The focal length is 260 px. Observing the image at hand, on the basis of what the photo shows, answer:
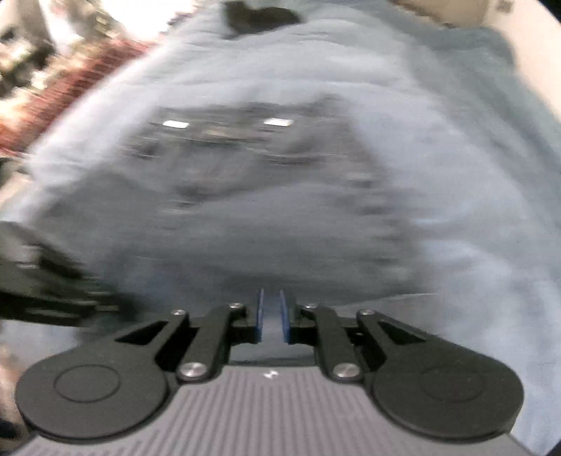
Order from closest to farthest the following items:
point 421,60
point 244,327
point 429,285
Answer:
point 244,327 → point 429,285 → point 421,60

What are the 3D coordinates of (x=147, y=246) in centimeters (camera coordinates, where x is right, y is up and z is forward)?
(-13.1, -1.4, 25.6)

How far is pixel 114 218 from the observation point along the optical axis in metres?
0.286

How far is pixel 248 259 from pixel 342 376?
7.07 inches

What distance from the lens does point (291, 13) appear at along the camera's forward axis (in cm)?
73.5

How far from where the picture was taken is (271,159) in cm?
29.1

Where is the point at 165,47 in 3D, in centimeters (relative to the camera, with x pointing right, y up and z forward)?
(-37.6, 66.9, 70.2)

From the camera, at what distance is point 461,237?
0.211 m

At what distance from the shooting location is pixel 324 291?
0.200 metres

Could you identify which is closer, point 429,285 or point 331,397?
point 331,397

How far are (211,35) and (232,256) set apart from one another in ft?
2.901

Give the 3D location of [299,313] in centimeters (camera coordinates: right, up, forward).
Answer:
(1.2, -3.1, 9.5)

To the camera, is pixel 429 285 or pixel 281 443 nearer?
pixel 281 443

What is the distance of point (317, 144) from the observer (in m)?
0.291

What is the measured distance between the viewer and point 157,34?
167.5 cm

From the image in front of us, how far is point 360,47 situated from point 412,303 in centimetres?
62.5

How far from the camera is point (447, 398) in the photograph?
0.115 feet

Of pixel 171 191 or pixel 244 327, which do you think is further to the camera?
pixel 171 191

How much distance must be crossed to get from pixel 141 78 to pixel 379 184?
0.680 meters

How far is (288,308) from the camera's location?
0.099 m

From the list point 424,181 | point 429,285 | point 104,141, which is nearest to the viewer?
point 429,285

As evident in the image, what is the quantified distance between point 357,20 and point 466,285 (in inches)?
36.39

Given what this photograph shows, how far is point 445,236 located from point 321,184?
5.43 inches
